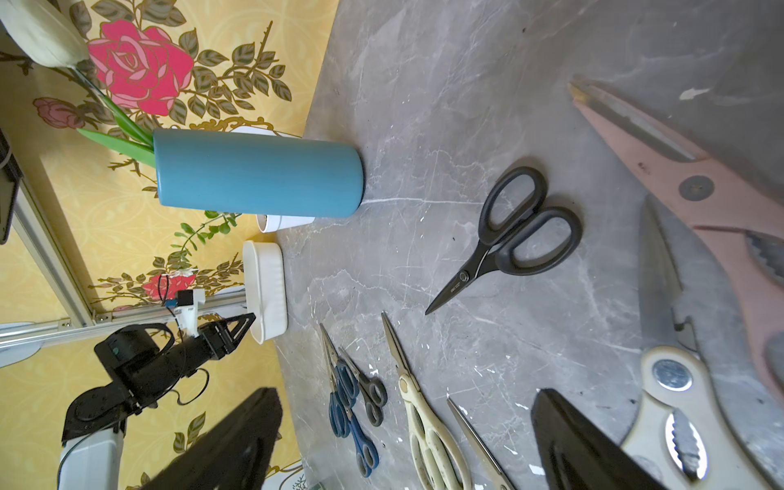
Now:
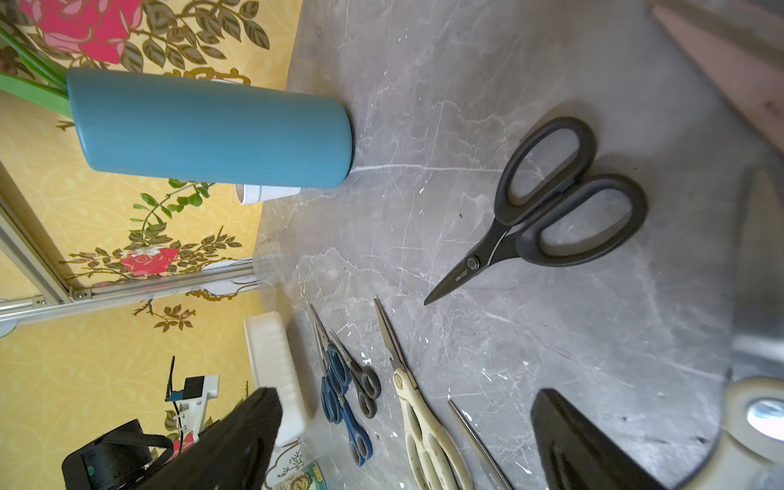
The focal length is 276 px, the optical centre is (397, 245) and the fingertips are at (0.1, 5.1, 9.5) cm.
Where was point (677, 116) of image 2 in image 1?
[594, 168]
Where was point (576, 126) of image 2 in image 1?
[532, 173]
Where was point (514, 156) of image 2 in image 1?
[491, 192]
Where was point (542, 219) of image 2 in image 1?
[512, 240]
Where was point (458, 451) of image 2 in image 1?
[457, 445]
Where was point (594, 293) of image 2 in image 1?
[553, 295]
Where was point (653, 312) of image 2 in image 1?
[593, 306]
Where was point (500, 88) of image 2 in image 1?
[480, 143]
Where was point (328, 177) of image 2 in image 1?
[343, 207]
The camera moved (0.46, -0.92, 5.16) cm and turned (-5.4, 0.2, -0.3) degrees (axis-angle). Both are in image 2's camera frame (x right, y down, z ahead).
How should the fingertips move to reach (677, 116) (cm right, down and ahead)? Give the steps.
Match in image 1: (594, 168)
Lens distortion: small
With the camera's turn undone = (594, 168) rotated by (5.4, -0.2, 0.3) degrees = (599, 140)
Shift in x = 599 − 677 = -78 px
Pixels from centre = 599 − 397 = 202 px
Depth = (focal length × move right − pixels from centre × move ahead) ÷ shift = (276 × 0.46 − 202 × 5.16) ÷ (-78) = (126.96 − 1042.32) ÷ (-78) = -915.36 ÷ (-78) = 11.7 cm
Right of the camera ≈ 11.9 cm
Down from the camera ≈ -5.1 cm
Offset = (right, down, depth) − fingertips = (11.9, -5.1, 11.7) − (0.1, 5.1, 9.5) = (11.8, -10.2, 2.2) cm
If I closed now, would that point be between the fingertips? no
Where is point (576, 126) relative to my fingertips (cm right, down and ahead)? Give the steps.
Match in image 1: (532, 173)
Lens distortion: small
With the camera's turn undone = (532, 173) rotated by (5.4, -0.2, 0.3) degrees = (535, 145)
Shift in x = 535 − 576 = -41 px
Pixels from centre = 535 − 397 = 138 px
Depth = (focal length × move right − pixels from centre × move ahead) ÷ shift = (276 × 0.46 − 138 × 5.16) ÷ (-41) = (126.96 − 712.08) ÷ (-41) = -585.12 ÷ (-41) = 14.3 cm
Right of the camera ≈ 9.3 cm
Down from the camera ≈ -5.8 cm
Offset = (right, down, depth) − fingertips = (9.3, -5.8, 14.3) − (0.1, 5.1, 9.5) = (9.2, -10.9, 4.8) cm
If I closed now, would that point be between the fingertips? no
